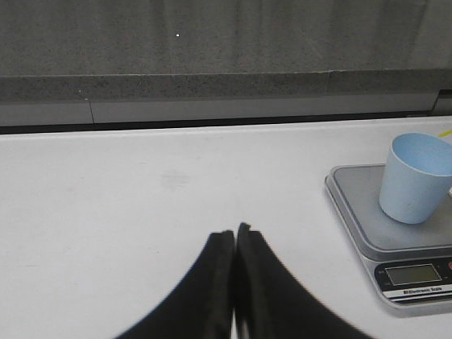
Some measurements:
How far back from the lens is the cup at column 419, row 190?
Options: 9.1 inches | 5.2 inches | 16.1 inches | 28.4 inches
16.1 inches
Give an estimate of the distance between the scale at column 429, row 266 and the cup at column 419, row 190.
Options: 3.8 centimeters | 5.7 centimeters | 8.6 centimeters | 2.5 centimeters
8.6 centimeters
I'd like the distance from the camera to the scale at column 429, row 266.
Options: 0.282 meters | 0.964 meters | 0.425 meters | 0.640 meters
0.425 meters
